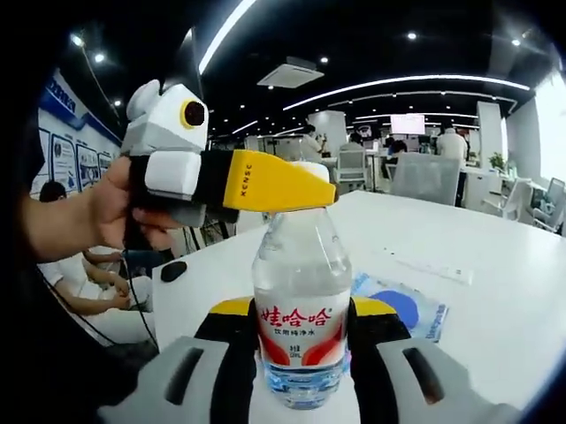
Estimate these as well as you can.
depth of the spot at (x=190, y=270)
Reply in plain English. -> Looking through the camera, the spot at (x=190, y=270) is about 0.495 metres away.
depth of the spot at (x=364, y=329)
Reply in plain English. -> Looking through the camera, the spot at (x=364, y=329) is about 0.070 metres away.
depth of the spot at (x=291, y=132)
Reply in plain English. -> Looking through the camera, the spot at (x=291, y=132) is about 5.477 metres away.
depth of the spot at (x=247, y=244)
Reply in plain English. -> Looking through the camera, the spot at (x=247, y=244) is about 0.640 metres away.
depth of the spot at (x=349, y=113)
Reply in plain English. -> Looking through the camera, the spot at (x=349, y=113) is about 5.251 metres away.
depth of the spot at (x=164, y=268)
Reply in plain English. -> Looking through the camera, the spot at (x=164, y=268) is about 0.476 metres away.
